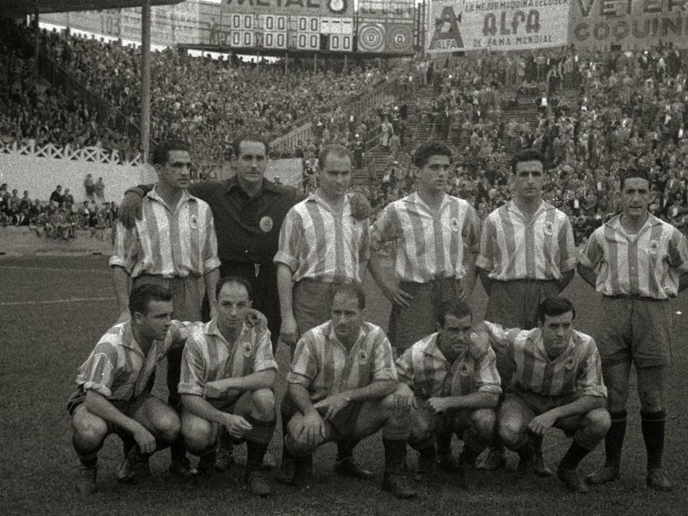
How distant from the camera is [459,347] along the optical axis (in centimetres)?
524

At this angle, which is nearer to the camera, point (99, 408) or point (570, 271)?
point (99, 408)

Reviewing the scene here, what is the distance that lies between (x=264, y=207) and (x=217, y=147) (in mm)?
31931

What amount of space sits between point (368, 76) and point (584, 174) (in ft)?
79.2

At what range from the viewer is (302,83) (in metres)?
50.3

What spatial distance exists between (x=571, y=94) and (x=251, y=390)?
30.1 meters

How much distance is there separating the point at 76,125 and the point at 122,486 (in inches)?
1159

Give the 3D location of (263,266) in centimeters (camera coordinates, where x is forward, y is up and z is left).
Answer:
(616, -5, 51)

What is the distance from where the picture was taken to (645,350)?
5.42m

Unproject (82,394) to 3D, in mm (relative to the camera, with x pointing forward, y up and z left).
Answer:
(5184, -736, 1404)

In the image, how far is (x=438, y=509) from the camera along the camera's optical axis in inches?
189

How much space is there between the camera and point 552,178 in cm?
2716

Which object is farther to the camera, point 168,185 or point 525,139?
point 525,139

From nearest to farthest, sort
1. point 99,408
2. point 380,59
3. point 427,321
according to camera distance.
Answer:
point 99,408 → point 427,321 → point 380,59

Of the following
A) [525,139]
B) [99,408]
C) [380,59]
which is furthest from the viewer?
[380,59]

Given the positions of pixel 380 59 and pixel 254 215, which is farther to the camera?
pixel 380 59

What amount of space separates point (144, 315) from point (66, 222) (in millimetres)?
21859

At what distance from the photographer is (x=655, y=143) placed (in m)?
27.1

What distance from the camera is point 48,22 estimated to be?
53.6 m

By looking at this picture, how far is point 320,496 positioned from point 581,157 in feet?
80.9

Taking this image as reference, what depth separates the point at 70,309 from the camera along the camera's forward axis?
43.0 feet

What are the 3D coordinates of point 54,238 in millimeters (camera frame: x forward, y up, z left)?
(25237, 517, 7562)

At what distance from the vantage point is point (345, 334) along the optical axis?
5259 millimetres
